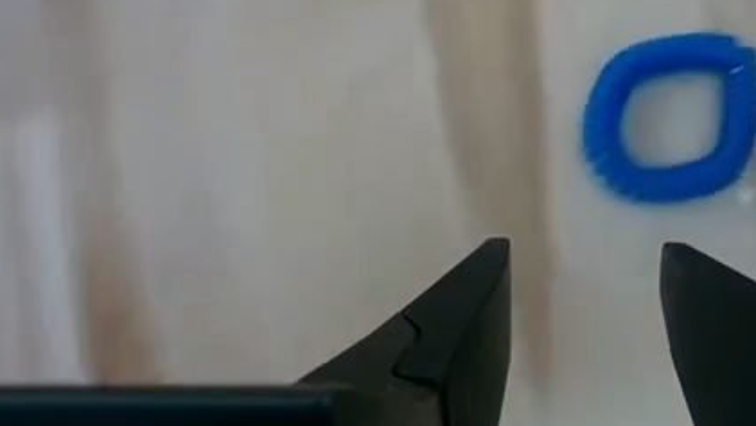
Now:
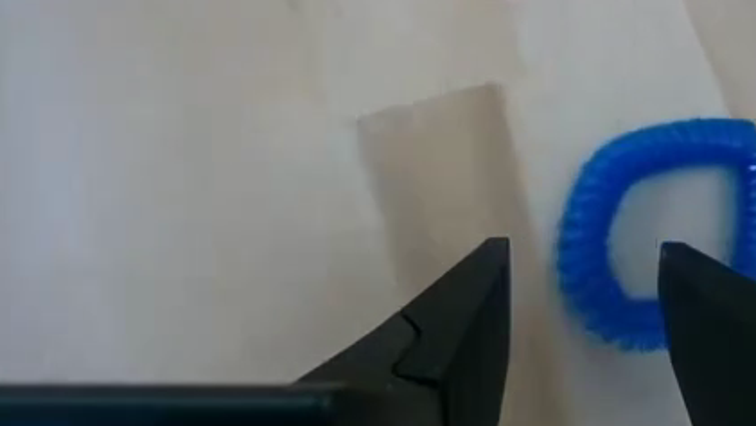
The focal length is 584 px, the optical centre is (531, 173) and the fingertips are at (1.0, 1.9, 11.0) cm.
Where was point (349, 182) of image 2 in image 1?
[415, 56]
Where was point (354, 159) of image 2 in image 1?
[421, 28]
